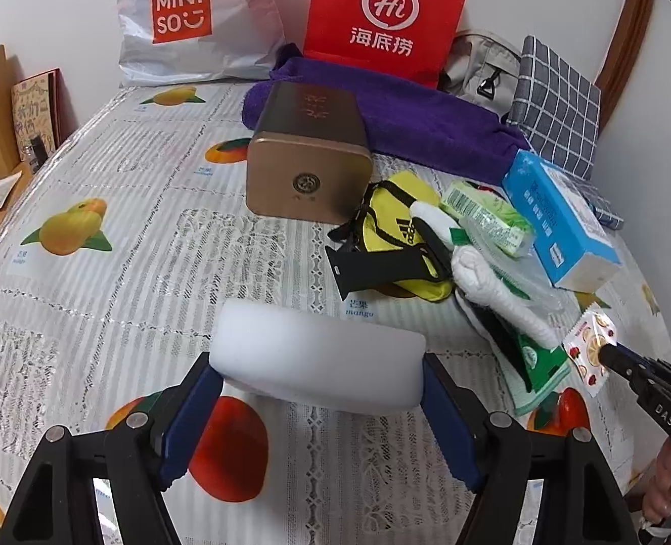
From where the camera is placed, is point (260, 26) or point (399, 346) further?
point (260, 26)

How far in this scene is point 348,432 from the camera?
142 mm

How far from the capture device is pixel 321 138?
0.606 ft

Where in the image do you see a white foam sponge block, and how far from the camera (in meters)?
[317, 355], 0.103 meters

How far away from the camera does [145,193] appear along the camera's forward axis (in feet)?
0.688

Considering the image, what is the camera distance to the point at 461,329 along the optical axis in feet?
0.641

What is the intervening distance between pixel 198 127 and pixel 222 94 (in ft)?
0.312

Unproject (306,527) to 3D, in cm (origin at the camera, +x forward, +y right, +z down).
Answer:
(10.8, -1.1, 11.8)

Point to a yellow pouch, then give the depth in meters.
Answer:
(399, 227), 0.219 meters

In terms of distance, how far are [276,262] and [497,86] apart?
51.1 centimetres

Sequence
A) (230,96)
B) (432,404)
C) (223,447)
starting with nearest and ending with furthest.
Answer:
(432,404) < (223,447) < (230,96)

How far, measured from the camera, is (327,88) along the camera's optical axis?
0.818ft

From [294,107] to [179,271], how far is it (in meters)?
0.143

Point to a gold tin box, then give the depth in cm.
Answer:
(308, 152), 18.2 cm

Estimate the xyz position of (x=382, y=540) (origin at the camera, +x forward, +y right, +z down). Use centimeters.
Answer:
(10.9, 2.5, 13.0)

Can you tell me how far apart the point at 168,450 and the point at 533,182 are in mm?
368

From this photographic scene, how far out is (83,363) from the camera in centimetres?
12.4

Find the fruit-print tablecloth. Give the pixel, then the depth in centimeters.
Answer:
(120,238), 17.9 centimeters

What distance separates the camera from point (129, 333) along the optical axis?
143 mm

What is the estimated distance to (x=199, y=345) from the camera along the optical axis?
0.497ft

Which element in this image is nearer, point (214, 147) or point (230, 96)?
point (214, 147)
